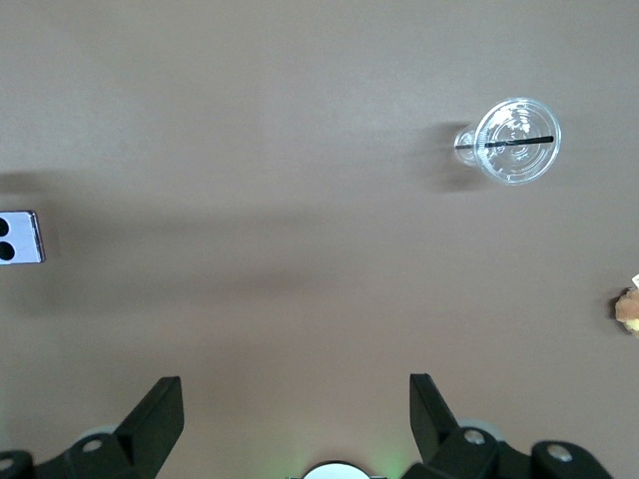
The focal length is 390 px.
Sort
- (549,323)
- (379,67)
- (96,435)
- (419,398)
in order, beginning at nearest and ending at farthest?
(96,435) → (419,398) → (379,67) → (549,323)

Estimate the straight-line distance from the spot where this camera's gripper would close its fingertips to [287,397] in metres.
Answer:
0.560

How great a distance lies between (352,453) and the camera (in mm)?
698

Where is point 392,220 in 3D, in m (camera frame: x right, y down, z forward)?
(0.110, -0.033, 0.602)

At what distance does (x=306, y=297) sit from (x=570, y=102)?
1.617ft

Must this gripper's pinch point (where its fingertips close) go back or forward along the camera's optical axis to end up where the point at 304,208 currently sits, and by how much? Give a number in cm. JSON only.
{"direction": "forward", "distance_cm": 44.0}

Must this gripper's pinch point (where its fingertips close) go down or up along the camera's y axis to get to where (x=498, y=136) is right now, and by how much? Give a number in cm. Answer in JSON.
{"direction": "up", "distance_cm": 18.3}

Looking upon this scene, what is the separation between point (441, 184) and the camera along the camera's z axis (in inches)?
23.14

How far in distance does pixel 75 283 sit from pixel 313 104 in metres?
0.492

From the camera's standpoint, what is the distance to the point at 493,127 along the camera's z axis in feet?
1.468

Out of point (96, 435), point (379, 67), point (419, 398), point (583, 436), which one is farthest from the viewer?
point (583, 436)

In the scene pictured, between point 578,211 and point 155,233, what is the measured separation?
665 mm

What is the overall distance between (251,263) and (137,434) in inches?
20.31

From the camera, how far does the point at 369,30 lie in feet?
1.786

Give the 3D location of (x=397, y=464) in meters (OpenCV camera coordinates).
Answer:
(0.138, 0.408, 0.700)

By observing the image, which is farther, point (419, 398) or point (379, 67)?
point (379, 67)

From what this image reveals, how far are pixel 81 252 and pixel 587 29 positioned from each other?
32.82 inches

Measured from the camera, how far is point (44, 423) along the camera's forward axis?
27.76 inches

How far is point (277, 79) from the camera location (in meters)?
0.563

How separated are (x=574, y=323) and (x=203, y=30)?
2.418 ft

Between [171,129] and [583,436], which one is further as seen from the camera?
[583,436]

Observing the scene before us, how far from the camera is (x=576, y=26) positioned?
0.533 metres

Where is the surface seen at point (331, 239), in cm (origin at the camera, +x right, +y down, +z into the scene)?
(1.6, -0.3, 61.2)

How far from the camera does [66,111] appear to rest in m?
0.583

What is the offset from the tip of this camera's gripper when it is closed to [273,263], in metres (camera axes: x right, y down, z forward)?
(-0.068, -0.023, 0.461)

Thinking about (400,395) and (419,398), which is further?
(400,395)

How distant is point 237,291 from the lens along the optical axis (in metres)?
0.637
